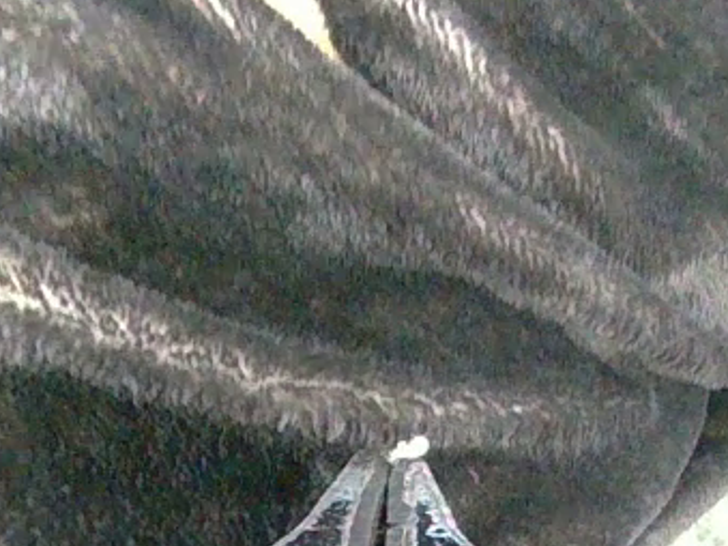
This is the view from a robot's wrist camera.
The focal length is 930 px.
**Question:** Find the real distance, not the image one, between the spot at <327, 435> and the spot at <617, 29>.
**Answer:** 9.4 centimeters.

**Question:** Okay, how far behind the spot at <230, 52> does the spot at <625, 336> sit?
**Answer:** 4.8 centimeters.

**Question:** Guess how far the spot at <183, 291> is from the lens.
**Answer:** 13.5 centimeters.

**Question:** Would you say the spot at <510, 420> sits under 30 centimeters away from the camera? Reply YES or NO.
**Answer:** YES.

